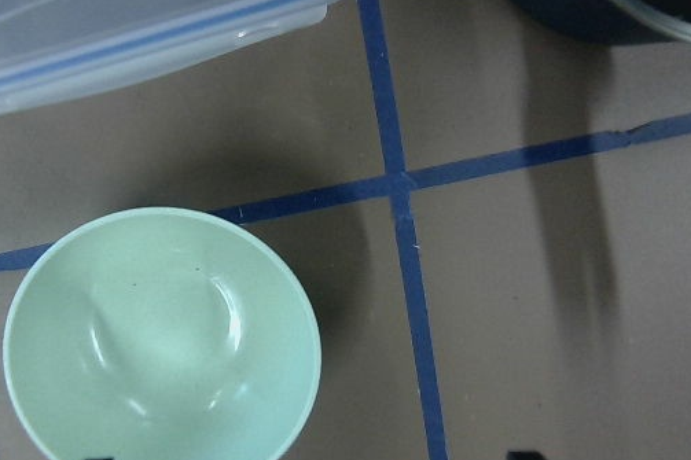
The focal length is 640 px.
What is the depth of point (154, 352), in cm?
32.8
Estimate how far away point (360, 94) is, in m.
0.304
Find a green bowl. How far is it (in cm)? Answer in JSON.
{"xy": [161, 357], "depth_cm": 32.9}
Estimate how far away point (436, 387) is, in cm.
33.8
